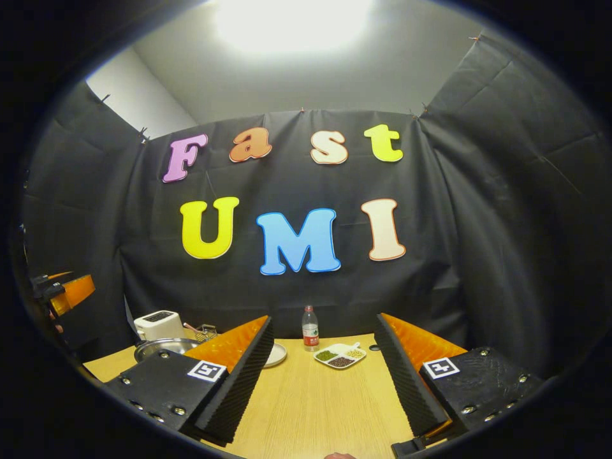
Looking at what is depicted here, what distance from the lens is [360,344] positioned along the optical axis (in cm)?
67.2

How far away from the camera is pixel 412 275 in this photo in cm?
76.7

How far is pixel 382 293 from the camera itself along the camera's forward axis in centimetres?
78.4

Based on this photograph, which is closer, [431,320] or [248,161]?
[431,320]

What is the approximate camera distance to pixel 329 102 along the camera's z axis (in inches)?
76.21

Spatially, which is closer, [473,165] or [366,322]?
[473,165]

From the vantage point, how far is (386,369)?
0.463 m

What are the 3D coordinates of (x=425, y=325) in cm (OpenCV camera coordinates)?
(53.0, 49.0, 70.9)

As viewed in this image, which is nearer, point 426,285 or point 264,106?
point 426,285

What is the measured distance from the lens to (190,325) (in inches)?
33.25

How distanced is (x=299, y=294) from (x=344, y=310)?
209 millimetres

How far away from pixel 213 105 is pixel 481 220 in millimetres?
2807

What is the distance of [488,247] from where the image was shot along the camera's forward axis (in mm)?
505

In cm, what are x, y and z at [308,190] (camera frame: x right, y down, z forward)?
(1.2, -19.9, 89.9)

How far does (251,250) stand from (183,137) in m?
0.966

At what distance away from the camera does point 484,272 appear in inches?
20.16

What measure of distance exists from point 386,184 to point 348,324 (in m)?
0.733

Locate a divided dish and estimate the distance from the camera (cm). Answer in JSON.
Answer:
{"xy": [340, 356], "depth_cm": 58.8}
